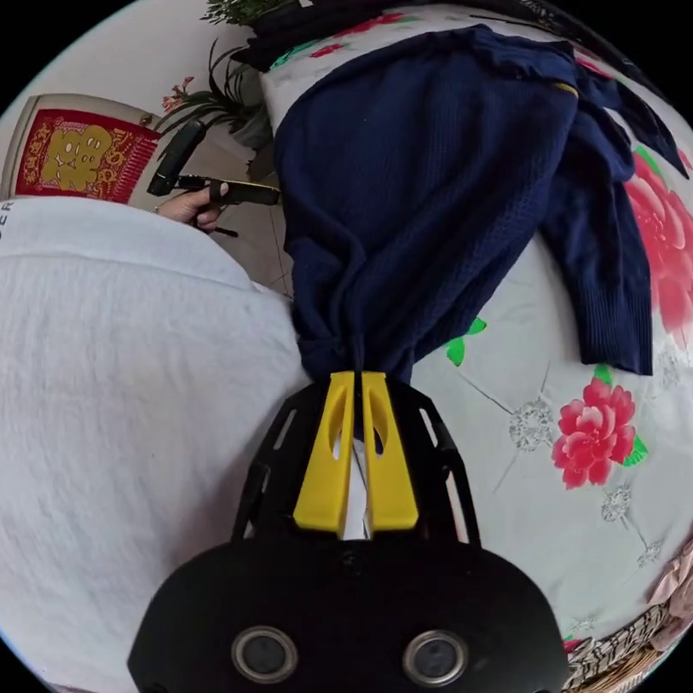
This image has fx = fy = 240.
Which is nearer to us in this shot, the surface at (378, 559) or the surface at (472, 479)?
The surface at (378, 559)

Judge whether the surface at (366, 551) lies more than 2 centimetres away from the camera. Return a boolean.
True

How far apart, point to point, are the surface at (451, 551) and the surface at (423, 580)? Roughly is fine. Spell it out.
One centimetre

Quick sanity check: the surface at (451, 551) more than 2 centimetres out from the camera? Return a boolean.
True

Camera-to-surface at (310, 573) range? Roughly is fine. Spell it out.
Four centimetres

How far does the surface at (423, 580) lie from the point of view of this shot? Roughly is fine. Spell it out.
Three centimetres

